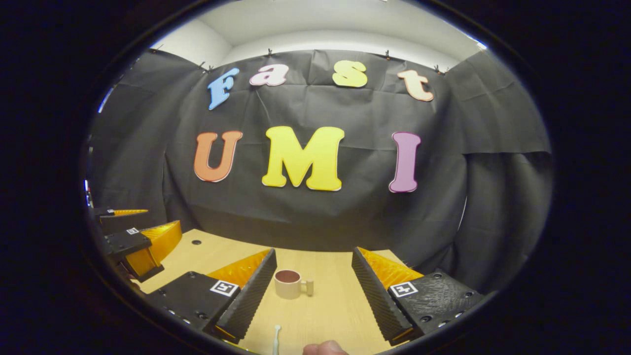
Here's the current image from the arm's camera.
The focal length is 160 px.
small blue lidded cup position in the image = Not in this picture.
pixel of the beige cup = (289,284)
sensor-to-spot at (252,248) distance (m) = 0.64
